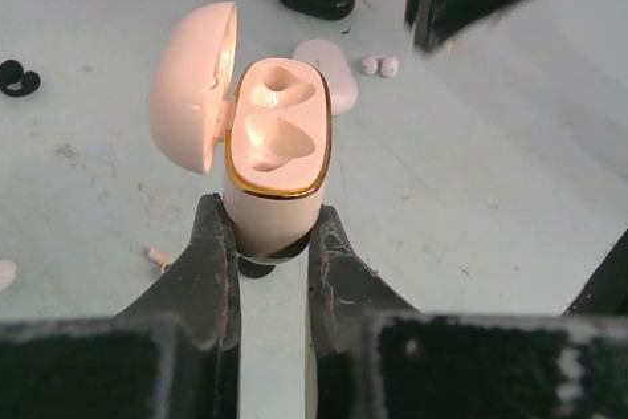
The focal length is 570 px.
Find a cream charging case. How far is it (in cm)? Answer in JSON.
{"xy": [269, 122], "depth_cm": 12.3}
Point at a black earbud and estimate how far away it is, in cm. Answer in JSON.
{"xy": [16, 82], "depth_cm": 36.8}
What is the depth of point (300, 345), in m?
0.30
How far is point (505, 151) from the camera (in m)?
0.41
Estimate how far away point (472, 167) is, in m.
0.40
